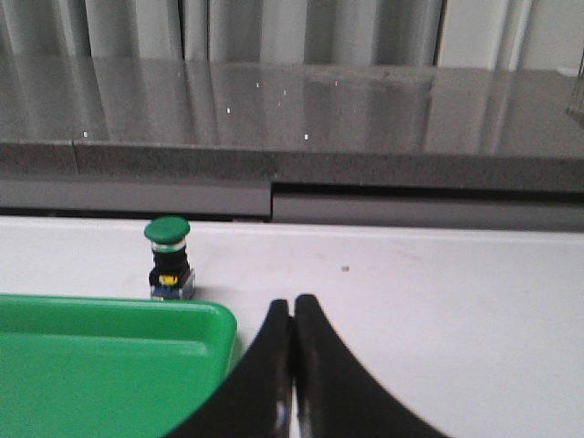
gripper left or right of the green tray at (94, 367)?
Answer:
right
Relative to the green tray at (94, 367), how far left/right, up/down and forward/back is the green button at (167, 230), using the camera's directions? I need it in cm.
Answer:
4.5 centimeters right, 10.2 centimeters up and 3.7 centimeters forward
